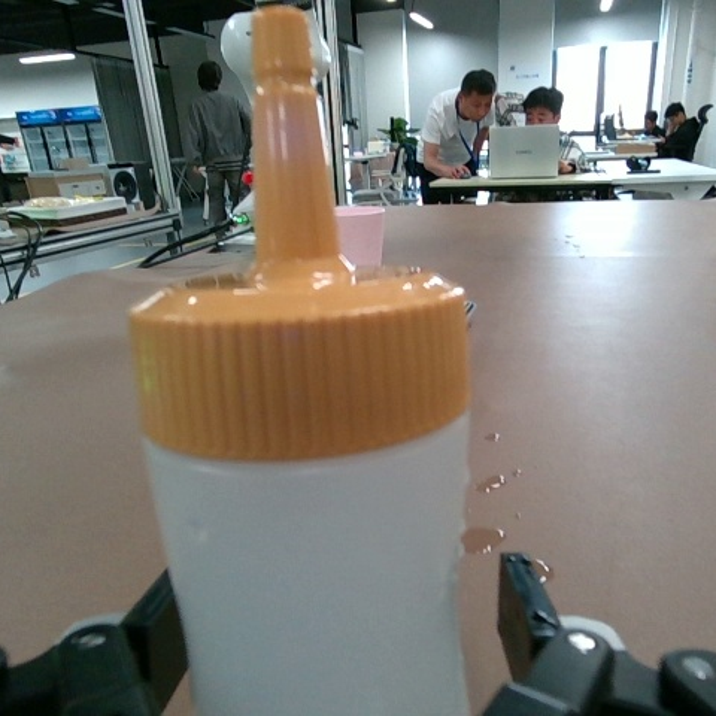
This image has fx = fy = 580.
Suppose a radar at the camera lens pinged once. Would the echo off the cup arrive after the echo off the bottle at (306, 379)? Answer: Yes
Towing the cup and the bottle at (306, 379) away from the lens together, is the bottle at (306, 379) the trailing one? Answer: Yes
